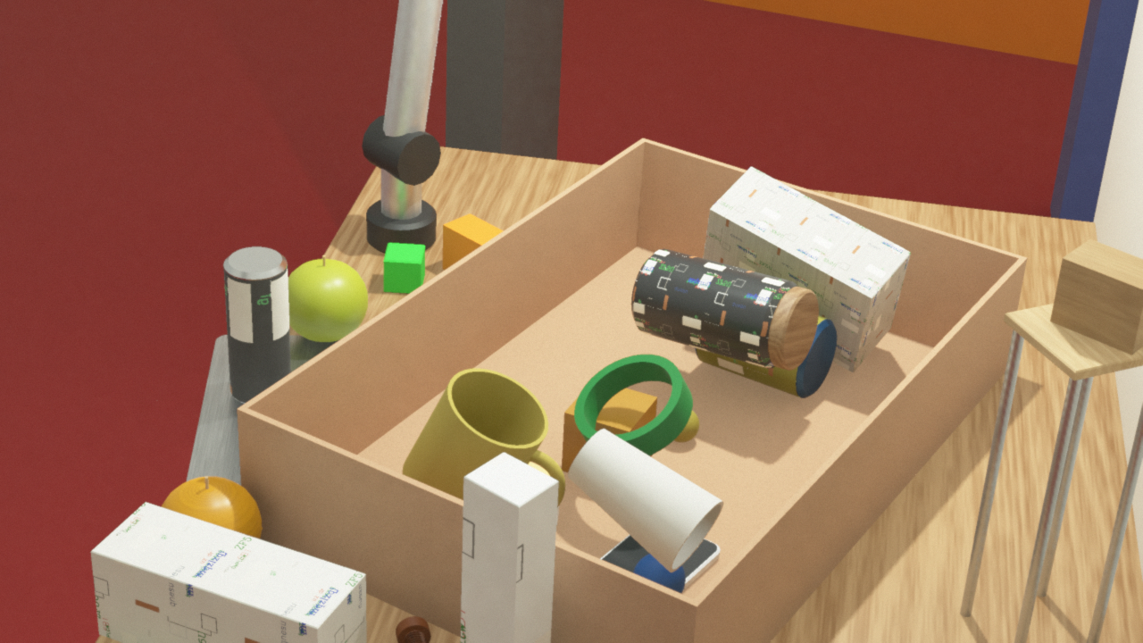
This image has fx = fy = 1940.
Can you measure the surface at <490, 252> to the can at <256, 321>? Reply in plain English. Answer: Best guess: 0.22 metres.
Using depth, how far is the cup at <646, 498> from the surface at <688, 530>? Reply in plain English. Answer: Approximately 0.04 metres.
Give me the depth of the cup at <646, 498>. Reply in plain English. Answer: About 1.41 metres from the camera.
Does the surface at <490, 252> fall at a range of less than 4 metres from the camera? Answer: Yep
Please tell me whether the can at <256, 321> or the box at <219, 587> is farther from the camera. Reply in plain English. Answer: The can is deeper.
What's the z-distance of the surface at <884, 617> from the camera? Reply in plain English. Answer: I'd estimate 1.48 metres.
